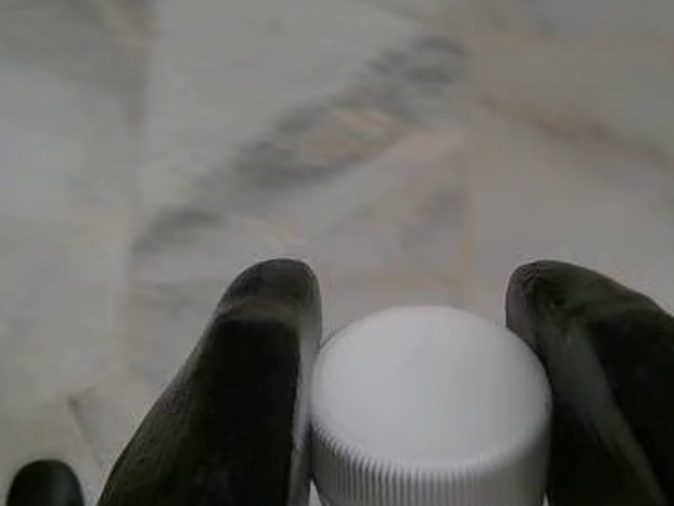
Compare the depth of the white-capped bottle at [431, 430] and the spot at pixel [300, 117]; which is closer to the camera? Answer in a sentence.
Comparing the white-capped bottle at [431, 430] and the spot at pixel [300, 117], the smaller distance from the camera belongs to the white-capped bottle at [431, 430].
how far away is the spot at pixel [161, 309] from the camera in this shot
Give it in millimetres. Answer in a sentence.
The estimated depth of the spot at pixel [161, 309] from the camera is 719 mm.
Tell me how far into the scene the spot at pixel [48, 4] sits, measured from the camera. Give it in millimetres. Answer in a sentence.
The camera sees the spot at pixel [48, 4] at a depth of 799 mm.
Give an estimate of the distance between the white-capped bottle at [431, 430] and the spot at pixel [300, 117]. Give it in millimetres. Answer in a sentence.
distance from the white-capped bottle at [431, 430] to the spot at pixel [300, 117] is roughly 707 mm
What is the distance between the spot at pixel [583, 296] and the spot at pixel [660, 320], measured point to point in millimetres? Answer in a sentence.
Between the spot at pixel [583, 296] and the spot at pixel [660, 320], the distance is 8 mm.
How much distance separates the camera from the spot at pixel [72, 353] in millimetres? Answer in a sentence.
The z-distance from the camera to the spot at pixel [72, 353] is 711 mm.
